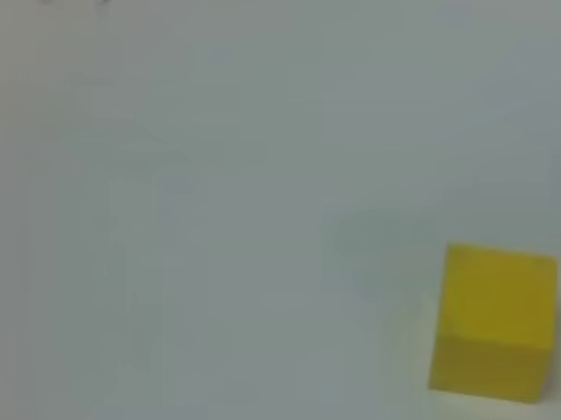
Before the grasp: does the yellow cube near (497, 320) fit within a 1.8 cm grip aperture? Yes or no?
No
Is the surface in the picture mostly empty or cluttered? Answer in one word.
Empty
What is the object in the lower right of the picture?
a yellow block
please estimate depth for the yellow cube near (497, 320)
Looks like 38.0 cm.
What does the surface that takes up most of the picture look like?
plain, pale grey surface
